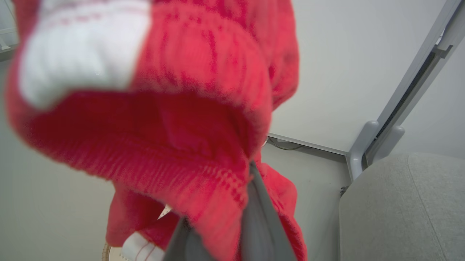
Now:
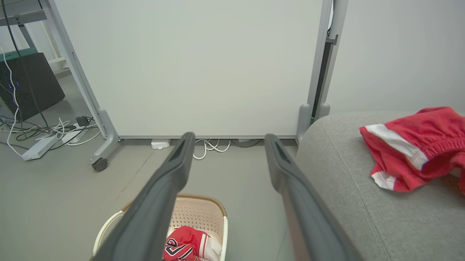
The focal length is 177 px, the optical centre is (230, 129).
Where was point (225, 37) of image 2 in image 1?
[300, 20]
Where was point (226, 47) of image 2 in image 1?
[298, 33]
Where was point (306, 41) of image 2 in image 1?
[406, 45]
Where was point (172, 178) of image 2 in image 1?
on the gripper
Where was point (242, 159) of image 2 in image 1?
[278, 163]
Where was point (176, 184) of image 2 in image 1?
on the gripper
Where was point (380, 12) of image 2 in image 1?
out of view
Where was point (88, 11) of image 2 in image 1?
out of view
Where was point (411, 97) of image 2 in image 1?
out of view
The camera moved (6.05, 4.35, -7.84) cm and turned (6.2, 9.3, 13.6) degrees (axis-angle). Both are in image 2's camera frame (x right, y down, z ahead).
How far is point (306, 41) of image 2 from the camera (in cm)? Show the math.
In image 1: (406, 45)
Lens distortion: too large to triangulate
Depth: about 60.7 cm
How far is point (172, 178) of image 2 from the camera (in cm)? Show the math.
In image 1: it moves with the camera, so can't triangulate
Depth: about 7.6 cm
